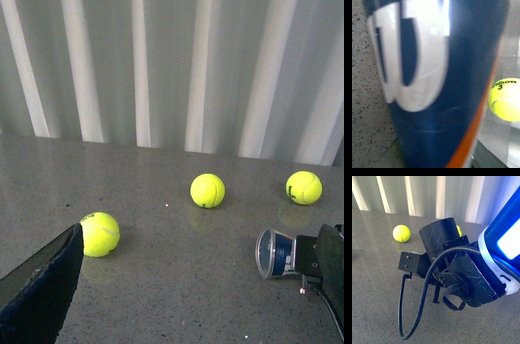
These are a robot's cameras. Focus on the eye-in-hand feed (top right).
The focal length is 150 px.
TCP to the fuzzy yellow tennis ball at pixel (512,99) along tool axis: 94 mm
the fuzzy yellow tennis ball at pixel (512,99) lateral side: Right
